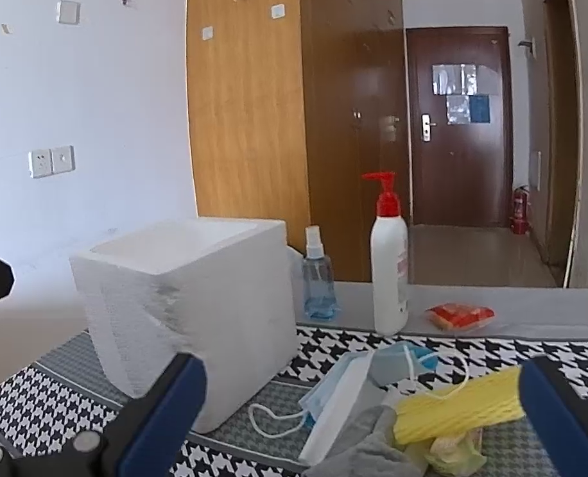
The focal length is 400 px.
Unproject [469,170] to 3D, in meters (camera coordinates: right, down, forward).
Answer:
(1.703, -0.686, 3.550)

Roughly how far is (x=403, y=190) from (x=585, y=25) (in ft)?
7.652

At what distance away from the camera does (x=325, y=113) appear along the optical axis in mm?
1713

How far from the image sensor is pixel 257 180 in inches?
66.16

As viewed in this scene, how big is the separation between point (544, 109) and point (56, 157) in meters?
3.043

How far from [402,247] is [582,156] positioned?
183.0 cm

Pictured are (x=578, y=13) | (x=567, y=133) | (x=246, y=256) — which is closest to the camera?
(x=246, y=256)

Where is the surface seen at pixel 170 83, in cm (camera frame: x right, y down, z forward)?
(-57.1, -68.1, 160.4)

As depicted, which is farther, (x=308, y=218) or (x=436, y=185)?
(x=436, y=185)

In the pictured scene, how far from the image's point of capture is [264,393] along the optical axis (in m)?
0.386

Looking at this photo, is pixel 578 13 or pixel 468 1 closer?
pixel 578 13

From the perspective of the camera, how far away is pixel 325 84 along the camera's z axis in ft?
5.523

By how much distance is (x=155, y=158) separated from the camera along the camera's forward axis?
157.5 cm

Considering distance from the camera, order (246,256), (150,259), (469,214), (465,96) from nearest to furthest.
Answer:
1. (246,256)
2. (150,259)
3. (465,96)
4. (469,214)

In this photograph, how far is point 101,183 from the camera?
4.385 feet

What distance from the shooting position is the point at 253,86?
5.152 ft

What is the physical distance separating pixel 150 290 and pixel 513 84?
153.13 inches

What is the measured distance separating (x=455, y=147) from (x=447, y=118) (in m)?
0.299

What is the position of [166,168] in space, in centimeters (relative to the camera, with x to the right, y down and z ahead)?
(-56.4, -30.0, 164.4)

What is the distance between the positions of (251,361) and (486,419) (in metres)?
0.229

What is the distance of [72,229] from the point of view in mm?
1227

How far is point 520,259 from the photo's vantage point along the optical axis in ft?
8.696

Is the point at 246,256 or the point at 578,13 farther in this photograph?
the point at 578,13
